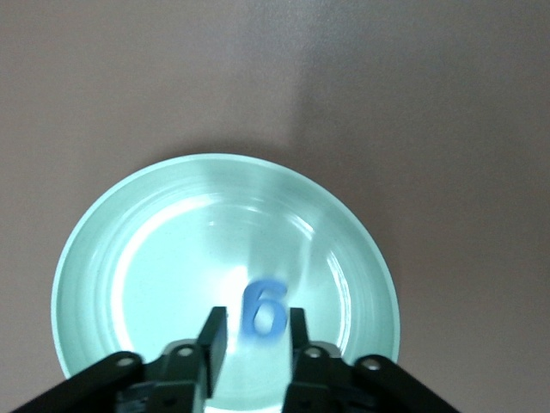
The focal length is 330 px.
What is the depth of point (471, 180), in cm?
19.2
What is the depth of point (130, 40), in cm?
19.6
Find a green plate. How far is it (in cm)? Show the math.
Position in the image: (198, 232)
Opposite edges: (54, 282), (391, 282)
Span in the image = 391 - 54 = 337 px
Physical span ≈ 18.9 cm
Depth = focal length × physical span / span in the image = 330 × 18.9 / 337 = 18.5 cm
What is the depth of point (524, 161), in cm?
18.8
